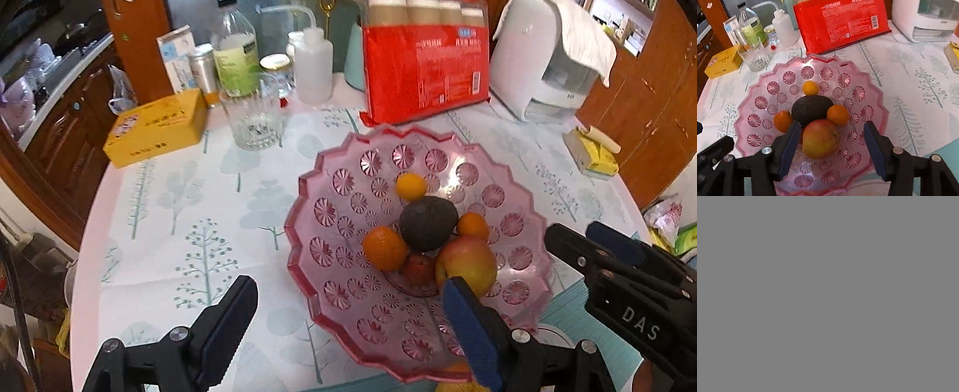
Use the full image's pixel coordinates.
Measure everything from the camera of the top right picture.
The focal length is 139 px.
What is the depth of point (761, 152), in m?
0.072
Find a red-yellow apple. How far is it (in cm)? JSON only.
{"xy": [820, 139], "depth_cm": 19.1}
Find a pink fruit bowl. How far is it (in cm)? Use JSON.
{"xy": [756, 90], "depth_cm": 27.0}
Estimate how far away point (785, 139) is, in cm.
9.0
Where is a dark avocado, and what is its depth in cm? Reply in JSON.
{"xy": [812, 109], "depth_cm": 24.0}
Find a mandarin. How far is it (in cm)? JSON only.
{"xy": [783, 121], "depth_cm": 24.2}
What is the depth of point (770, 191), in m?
0.046
